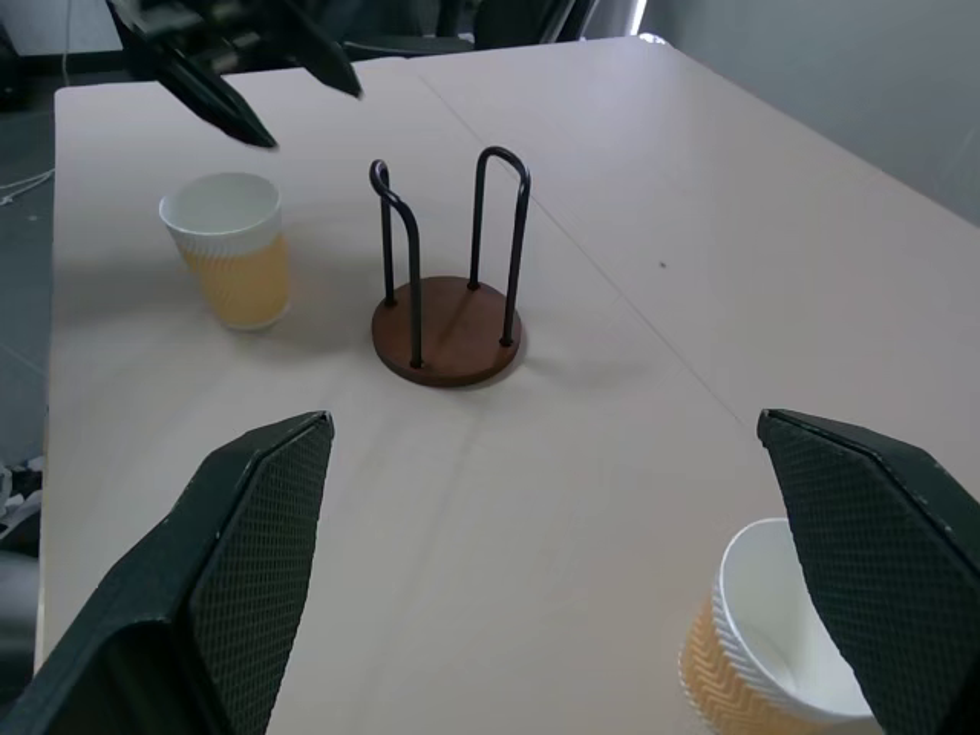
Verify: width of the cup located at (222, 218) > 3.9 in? No.
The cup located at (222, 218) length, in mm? It's 101 mm long.
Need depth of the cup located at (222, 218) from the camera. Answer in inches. The depth is 15.9 in.
